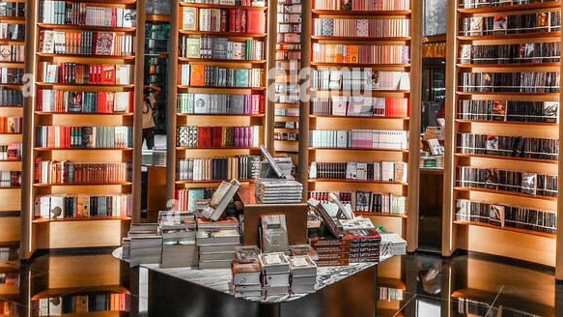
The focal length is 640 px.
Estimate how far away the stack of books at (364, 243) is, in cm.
358.8
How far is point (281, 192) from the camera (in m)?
3.49
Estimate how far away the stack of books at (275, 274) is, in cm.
304.9
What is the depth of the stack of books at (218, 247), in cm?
340.2
